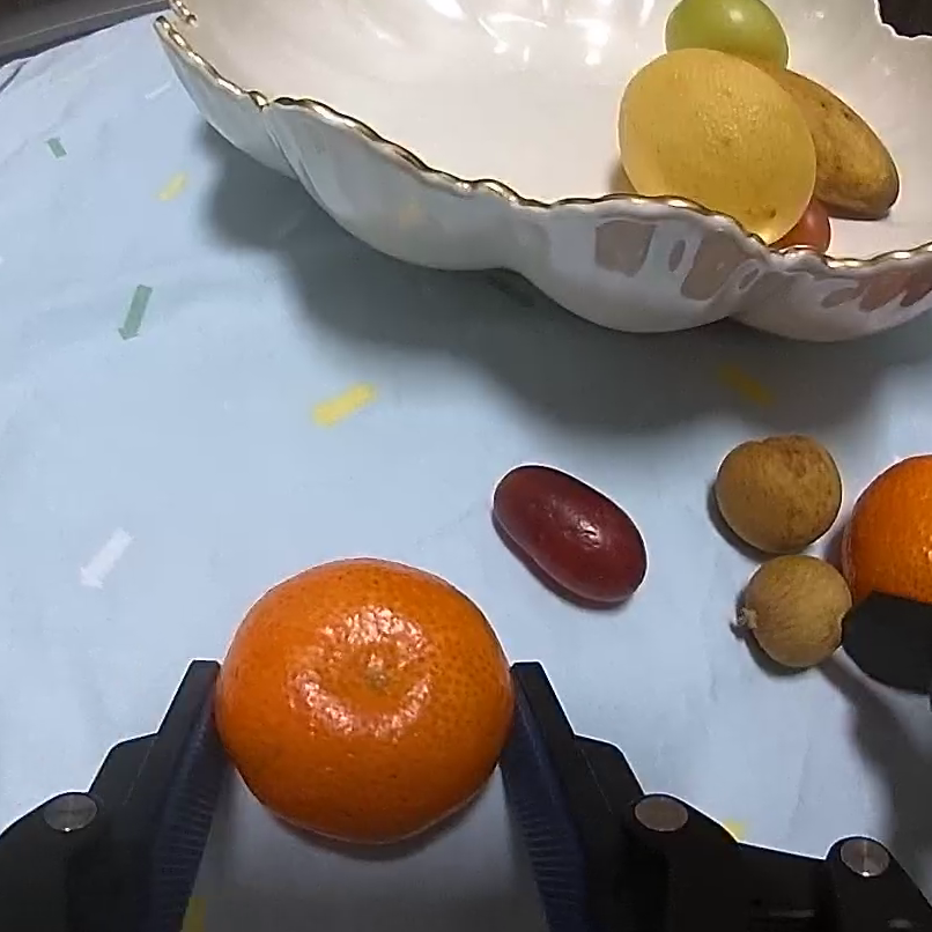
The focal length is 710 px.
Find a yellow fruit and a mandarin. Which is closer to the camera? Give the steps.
Yellow fruit: pixel (709, 127), depth ~ 14.0 cm
Mandarin: pixel (362, 707), depth ~ 9.4 cm
Comparison: 9.4 < 14.0
Closer to the camera: mandarin
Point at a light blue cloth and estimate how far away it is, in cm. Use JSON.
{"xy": [54, 446], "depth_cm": 15.6}
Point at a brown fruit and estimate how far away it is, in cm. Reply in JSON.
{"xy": [792, 608], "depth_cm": 11.6}
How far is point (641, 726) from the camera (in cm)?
12.1
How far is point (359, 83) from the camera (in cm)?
22.1
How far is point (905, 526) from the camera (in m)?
0.108
